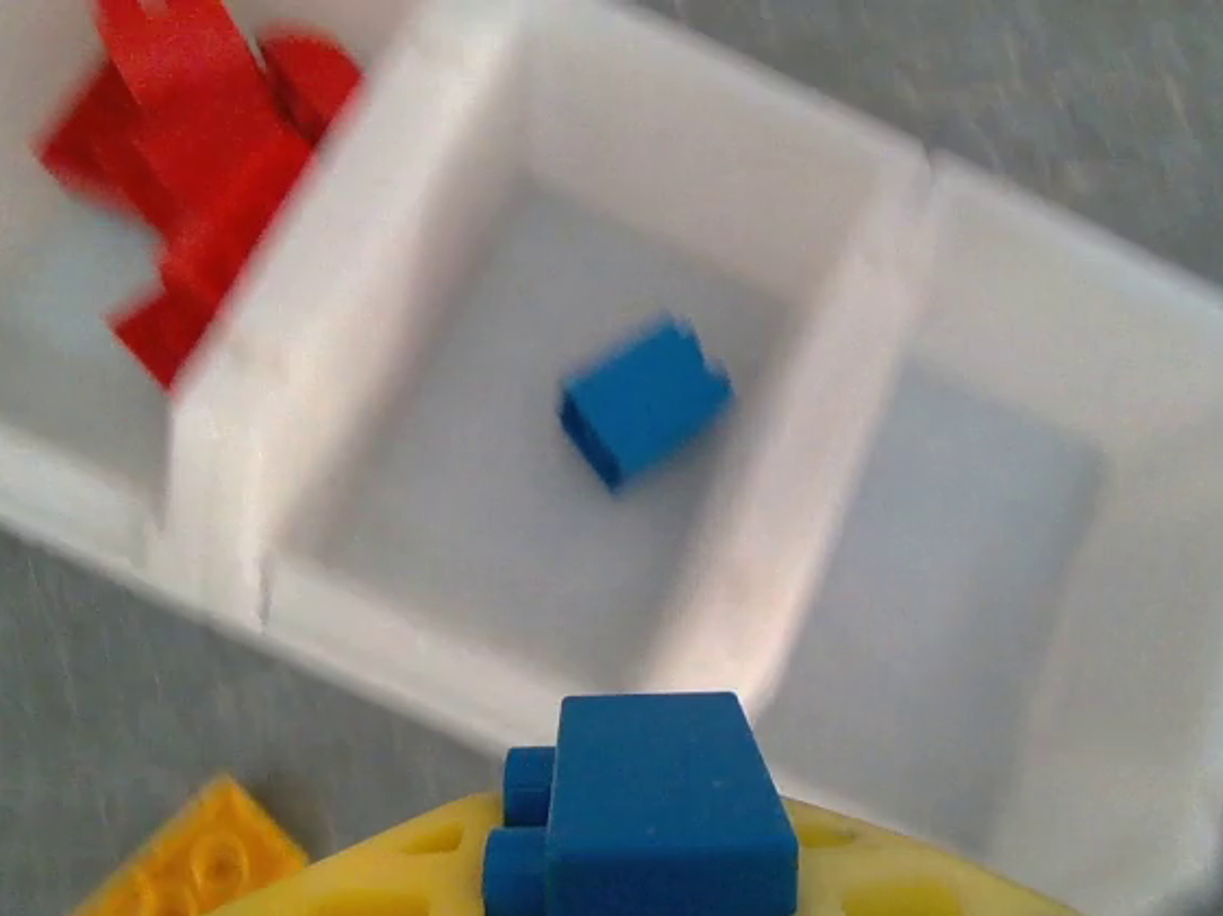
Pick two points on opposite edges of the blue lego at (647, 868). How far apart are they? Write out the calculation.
Physical size ≈ 2.6 cm
Opposite edges: (486, 868), (797, 868)
Size in the image = 797 - 486 = 311 px
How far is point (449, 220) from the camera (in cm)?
22.9
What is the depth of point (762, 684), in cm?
18.6
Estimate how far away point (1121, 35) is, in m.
0.337
